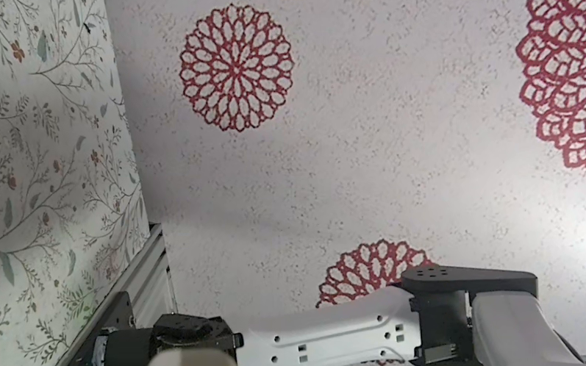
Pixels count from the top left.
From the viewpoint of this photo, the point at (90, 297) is 50 cm away.
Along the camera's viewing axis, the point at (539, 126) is 77 cm out.
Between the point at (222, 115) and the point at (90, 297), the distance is 35 cm.
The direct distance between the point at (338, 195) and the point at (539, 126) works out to 29 cm.
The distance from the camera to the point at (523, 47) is 75 cm.
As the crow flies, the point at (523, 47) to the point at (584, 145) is 16 cm.
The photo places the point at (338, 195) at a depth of 79 cm.
